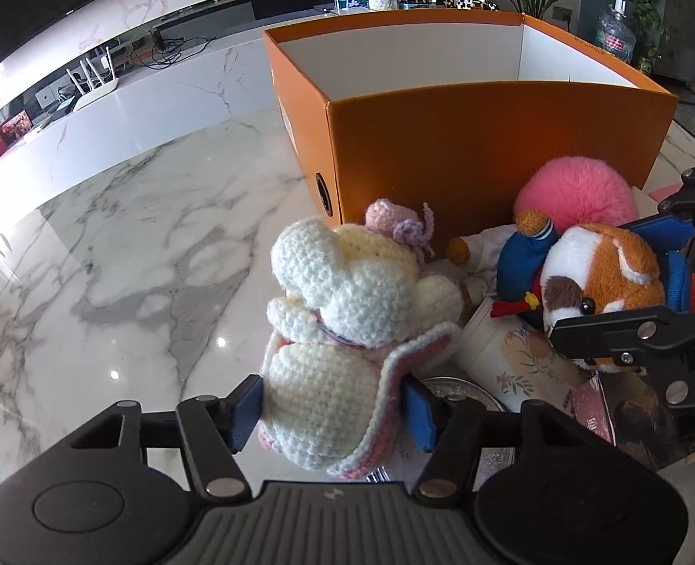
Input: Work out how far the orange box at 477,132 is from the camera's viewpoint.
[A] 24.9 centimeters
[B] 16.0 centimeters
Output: B
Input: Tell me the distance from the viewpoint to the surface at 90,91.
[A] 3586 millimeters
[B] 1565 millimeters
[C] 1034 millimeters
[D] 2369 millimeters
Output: C
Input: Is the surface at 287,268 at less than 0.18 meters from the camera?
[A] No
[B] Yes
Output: B
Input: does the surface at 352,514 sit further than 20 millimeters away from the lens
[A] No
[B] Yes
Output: B
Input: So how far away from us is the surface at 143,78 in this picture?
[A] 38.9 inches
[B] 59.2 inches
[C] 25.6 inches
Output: A
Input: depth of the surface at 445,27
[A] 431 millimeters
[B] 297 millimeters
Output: B
